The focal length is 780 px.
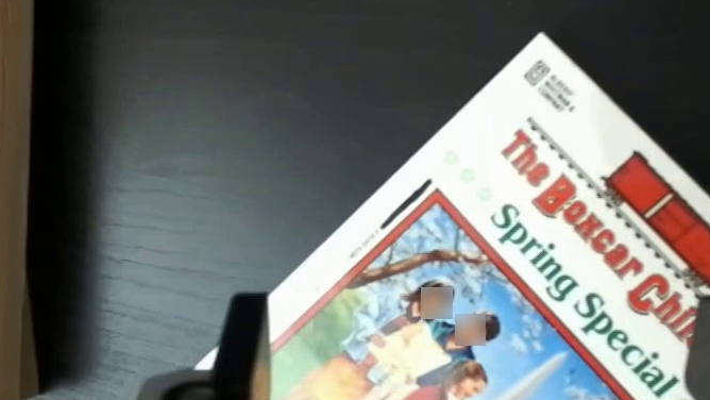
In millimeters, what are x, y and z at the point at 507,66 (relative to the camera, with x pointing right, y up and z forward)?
(47, 41, 247)

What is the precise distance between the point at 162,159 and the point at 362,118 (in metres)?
0.08

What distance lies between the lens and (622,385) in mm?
233

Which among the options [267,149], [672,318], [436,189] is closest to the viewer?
[672,318]

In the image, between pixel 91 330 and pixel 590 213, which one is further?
pixel 91 330

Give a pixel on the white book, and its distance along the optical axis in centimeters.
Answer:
[548,284], 23.8 centimeters

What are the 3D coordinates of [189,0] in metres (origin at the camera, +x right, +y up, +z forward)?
(-0.059, 0.071, 0.281)

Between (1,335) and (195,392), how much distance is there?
0.18 meters

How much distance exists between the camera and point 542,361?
0.781 ft

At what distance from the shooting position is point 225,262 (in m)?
0.28

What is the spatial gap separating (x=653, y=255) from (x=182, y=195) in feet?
0.52

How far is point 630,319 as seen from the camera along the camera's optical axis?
0.762 feet

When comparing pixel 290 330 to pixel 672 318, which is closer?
pixel 672 318

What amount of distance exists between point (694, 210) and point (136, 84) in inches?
7.56

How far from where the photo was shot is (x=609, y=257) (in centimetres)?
23.4

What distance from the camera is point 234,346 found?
131 millimetres

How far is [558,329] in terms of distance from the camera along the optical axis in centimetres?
23.8

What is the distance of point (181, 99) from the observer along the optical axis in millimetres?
281
